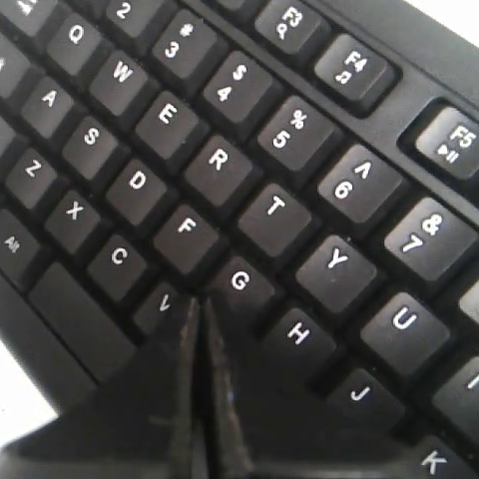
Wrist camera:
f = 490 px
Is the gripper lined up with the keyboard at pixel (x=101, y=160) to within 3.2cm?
No
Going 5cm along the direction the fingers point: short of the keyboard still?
No
